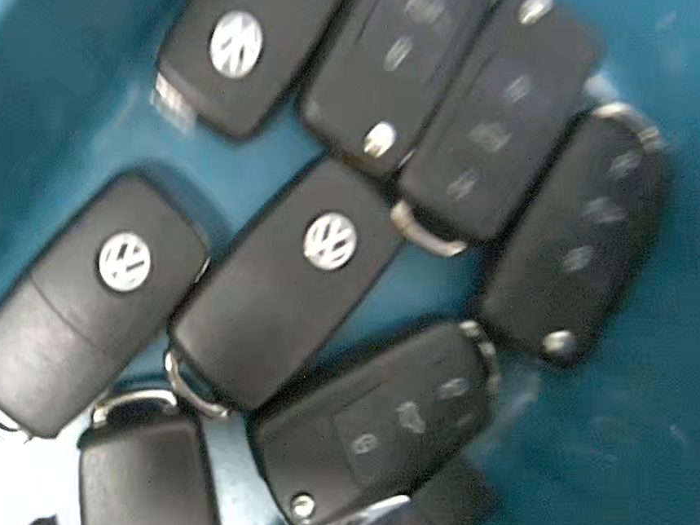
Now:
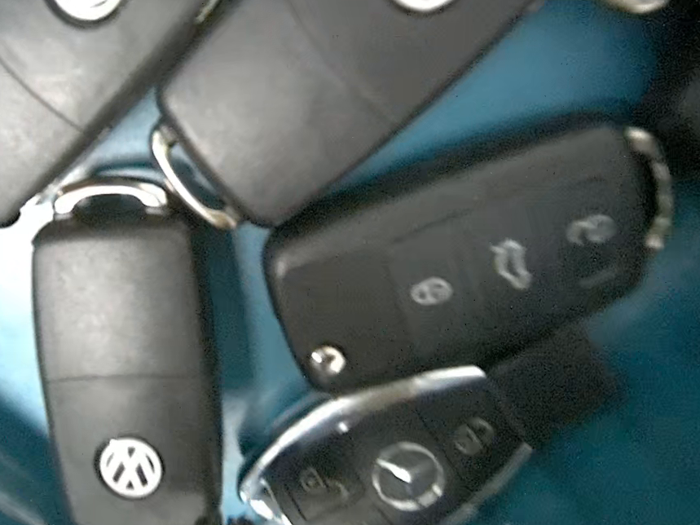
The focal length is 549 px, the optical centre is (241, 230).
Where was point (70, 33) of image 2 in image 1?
[113, 299]
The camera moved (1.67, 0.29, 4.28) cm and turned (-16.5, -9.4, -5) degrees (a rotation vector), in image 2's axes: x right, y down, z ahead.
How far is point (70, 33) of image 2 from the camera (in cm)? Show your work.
Same point in image 1: (113, 299)
Lens distortion: small, but non-square pixels can throw off triangulation
Depth by eye: about 8.5 cm
